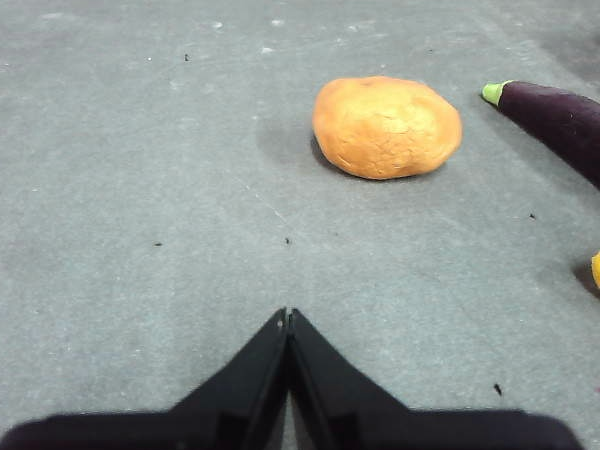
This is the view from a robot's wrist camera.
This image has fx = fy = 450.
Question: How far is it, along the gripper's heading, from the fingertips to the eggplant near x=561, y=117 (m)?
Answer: Roughly 0.205 m.

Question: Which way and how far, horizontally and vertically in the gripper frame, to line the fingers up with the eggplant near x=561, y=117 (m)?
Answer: Right 0.187 m; up 0.036 m.

